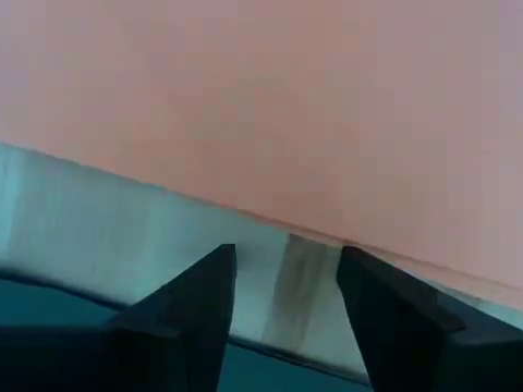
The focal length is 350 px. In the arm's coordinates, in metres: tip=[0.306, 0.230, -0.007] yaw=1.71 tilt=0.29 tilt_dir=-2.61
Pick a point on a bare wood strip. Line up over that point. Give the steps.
Bare wood strip: at (124, 235)
Where the gripper would land: (290, 261)
Error right in the image ≈ -0.050 m
Error up in the image ≈ 0.008 m
Image right, in the arm's axes = (cos(yaw), sin(yaw)) = (cos(1.71), sin(1.71)) = (-0.139, 0.990)
Image up, in the arm's axes = (-sin(yaw), cos(yaw)) = (-0.990, -0.139)
Move = error right · image right + error up · image up = -0.050 · (-0.139, 0.990) + 0.008 · (-0.990, -0.139) = (-0.001, -0.051) m
New position = tip + move = (0.306, 0.230) + (-0.001, -0.051) = (0.305, 0.179) m
Length of the move = √((-0.001)² + (-0.051)²) = 0.051 m
Already lined up (within 0.02 m)? 0.051 ≥ 0.02, so no
